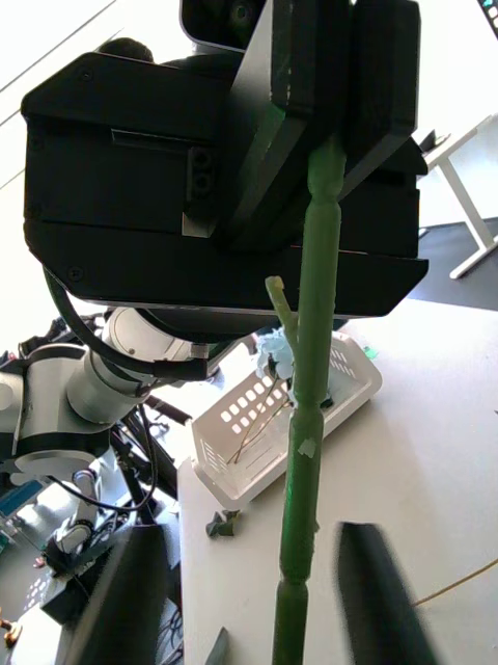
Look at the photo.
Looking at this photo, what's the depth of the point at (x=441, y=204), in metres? 3.154
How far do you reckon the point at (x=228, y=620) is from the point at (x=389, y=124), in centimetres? 64.7
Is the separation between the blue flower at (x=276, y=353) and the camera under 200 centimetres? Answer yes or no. Yes
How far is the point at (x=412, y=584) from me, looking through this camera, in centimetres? 43.2
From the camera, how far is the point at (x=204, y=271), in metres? 0.115
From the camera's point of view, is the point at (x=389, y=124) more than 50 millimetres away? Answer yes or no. Yes
